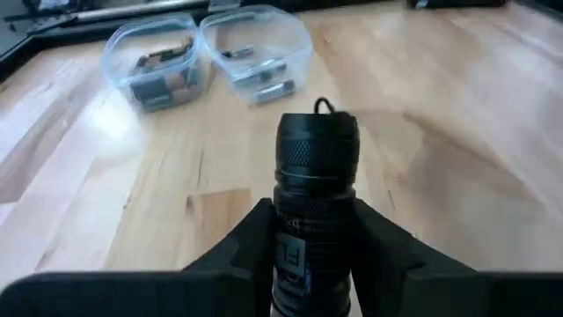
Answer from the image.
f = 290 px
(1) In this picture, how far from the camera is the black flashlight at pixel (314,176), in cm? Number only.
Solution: 8.2
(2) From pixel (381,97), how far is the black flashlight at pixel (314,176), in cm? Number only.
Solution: 22.0
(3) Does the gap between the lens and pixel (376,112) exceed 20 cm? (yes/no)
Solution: Yes
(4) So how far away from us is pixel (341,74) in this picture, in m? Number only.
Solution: 0.310
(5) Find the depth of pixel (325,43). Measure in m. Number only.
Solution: 0.366
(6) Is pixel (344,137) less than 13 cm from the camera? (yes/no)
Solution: Yes
